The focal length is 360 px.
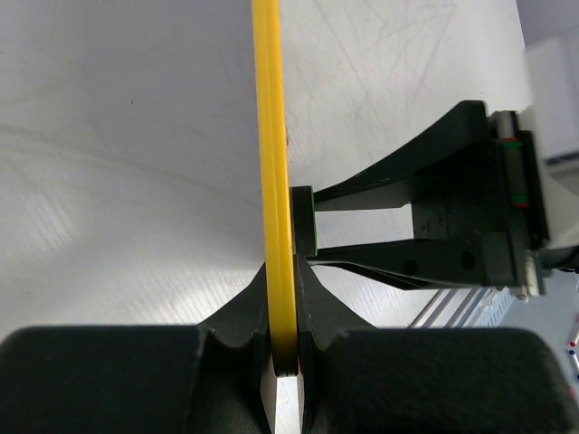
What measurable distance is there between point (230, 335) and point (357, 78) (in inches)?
12.62

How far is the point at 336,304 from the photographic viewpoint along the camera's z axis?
3.70 inches

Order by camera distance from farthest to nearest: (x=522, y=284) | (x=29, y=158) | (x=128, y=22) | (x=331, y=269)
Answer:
(x=331, y=269) > (x=128, y=22) > (x=29, y=158) > (x=522, y=284)

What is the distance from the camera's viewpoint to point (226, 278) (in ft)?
0.838

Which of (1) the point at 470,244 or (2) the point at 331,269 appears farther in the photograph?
(2) the point at 331,269

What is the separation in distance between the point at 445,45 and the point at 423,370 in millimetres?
504

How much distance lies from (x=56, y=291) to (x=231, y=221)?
0.374 ft

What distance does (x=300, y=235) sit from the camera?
0.199 m

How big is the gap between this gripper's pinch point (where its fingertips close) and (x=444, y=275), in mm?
73

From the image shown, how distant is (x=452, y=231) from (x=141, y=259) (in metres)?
0.183

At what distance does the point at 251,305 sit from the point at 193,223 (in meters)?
0.160

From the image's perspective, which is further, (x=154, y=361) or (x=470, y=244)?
(x=470, y=244)

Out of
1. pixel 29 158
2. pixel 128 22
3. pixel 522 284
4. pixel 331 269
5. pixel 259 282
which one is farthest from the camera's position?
pixel 331 269

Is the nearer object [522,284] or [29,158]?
[522,284]

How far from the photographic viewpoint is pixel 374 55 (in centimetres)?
35.3

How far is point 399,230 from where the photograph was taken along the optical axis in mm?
380

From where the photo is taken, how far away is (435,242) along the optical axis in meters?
0.167

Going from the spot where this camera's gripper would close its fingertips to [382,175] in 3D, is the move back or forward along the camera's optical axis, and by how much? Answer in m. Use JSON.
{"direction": "forward", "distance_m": 0.039}

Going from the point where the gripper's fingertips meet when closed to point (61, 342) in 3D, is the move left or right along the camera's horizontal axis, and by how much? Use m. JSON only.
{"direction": "left", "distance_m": 0.020}

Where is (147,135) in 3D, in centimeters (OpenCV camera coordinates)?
(-9.1, -5.6, 22.4)

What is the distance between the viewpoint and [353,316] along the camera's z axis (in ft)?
0.281

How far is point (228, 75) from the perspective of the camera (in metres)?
0.258

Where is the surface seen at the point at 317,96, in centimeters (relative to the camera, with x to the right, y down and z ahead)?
(2.3, -11.0, 30.8)

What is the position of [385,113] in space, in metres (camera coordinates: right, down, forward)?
(0.096, -0.112, 0.361)

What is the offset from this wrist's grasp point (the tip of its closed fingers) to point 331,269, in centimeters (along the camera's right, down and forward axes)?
(3.7, 2.5, 16.6)

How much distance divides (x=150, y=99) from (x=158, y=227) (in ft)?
0.268

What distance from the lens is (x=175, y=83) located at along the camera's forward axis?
23.5cm
